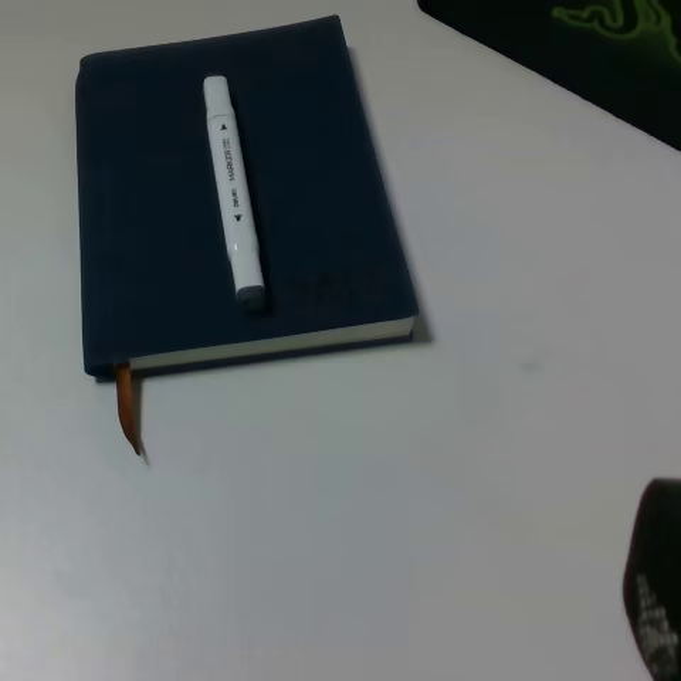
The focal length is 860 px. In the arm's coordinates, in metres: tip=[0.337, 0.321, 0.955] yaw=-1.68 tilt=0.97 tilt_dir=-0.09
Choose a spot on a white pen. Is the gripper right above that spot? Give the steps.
White pen: pixel (234, 202)
Spot straight below the gripper: below the picture
Error right in the picture ≈ -0.008 m
Error up in the picture ≈ 0.242 m
Picture right, in the arm's axes = (cos(yaw), sin(yaw)) = (cos(-1.68), sin(-1.68)) = (-0.109, -0.994)
Picture up, in the arm's axes = (-sin(yaw), cos(yaw)) = (0.994, -0.109)
Move = error right × picture right + error up × picture up = -0.008 × (-0.109, -0.994) + 0.242 × (0.994, -0.109) = (0.241, -0.018) m
Goal = tip + move = (0.337, 0.321) + (0.241, -0.018) = (0.578, 0.303) m
Distance to move = √(0.241² + (-0.018)²) = 0.242 m
Lined up (within 0.02 m)? 0.242 ≥ 0.02, so no
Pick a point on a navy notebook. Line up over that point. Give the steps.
Navy notebook: pixel (162, 311)
Spot straight below the gripper: below the picture
Error right in the picture ≈ -0.043 m
Error up in the picture ≈ 0.188 m
Picture right, in the arm's axes = (cos(yaw), sin(yaw)) = (cos(-1.68), sin(-1.68)) = (-0.109, -0.994)
Picture up, in the arm's axes = (-sin(yaw), cos(yaw)) = (0.994, -0.109)
Move = error right × picture right + error up × picture up = -0.043 × (-0.109, -0.994) + 0.188 × (0.994, -0.109) = (0.192, 0.022) m
Goal = tip + move = (0.337, 0.321) + (0.192, 0.022) = (0.529, 0.343) m
Distance to move = √(0.192² + 0.022²) = 0.193 m
Lined up before the move (within 0.02 m)? 0.193 ≥ 0.02, so no
